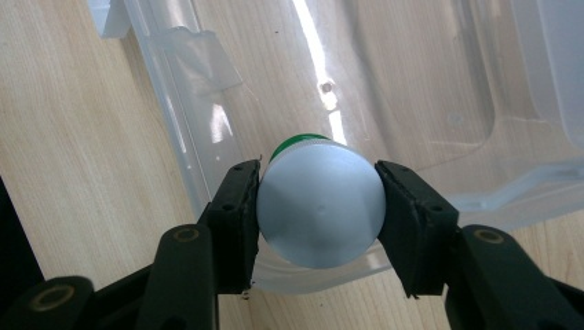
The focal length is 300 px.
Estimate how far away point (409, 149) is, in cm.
20.6
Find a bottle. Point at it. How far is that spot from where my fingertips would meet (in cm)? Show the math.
Where the fingertips would meet: at (315, 182), depth ≈ 11.2 cm
Bottle: at (320, 209), depth ≈ 8.8 cm
Ahead = object depth - fingertip depth = 8.8 - 11.2 = -2.4 cm
Right of the fingertips ≈ 0.0 cm
Down from the fingertips ≈ 0.7 cm
Distance = √(ahead² + right² + down²) = √((-2.4)² + 0.0² + 0.7²) = 2.5 cm
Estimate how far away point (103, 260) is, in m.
0.205
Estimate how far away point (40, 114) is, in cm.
19.5
